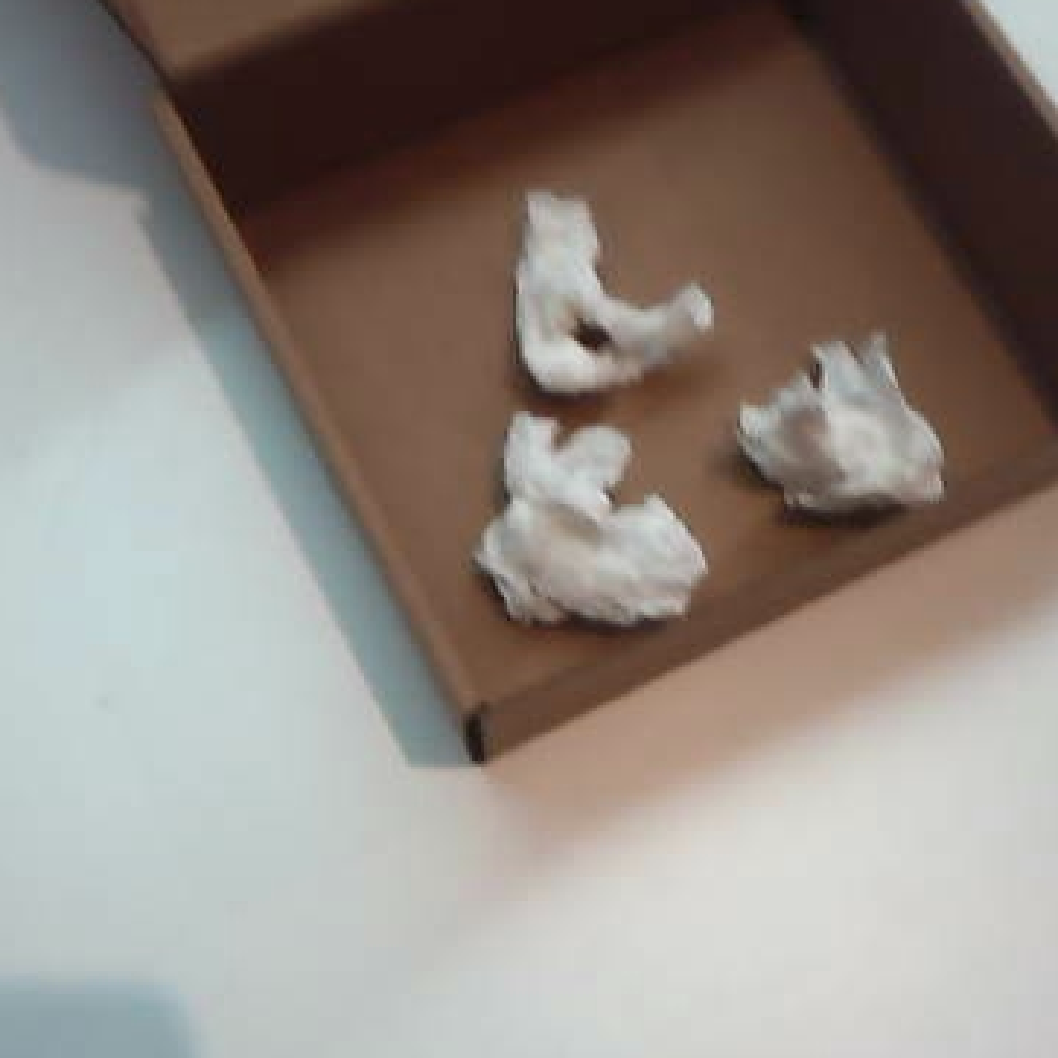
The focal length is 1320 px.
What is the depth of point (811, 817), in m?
0.359
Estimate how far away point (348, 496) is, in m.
0.330
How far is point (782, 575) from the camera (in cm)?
31.0
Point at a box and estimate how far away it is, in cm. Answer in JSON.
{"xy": [826, 144], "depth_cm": 40.8}
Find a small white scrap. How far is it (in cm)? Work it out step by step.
Pixel: (566, 552)
Endpoints: (502, 514), (698, 545)
Size in pixels = √((698 - 502)² + (545 - 514)²) = 198 px
Physical size ≈ 5.3 cm
Distance from the camera = focal length × physical size / size in pixels = 1320 × 5.3 / 198 = 35.3 cm
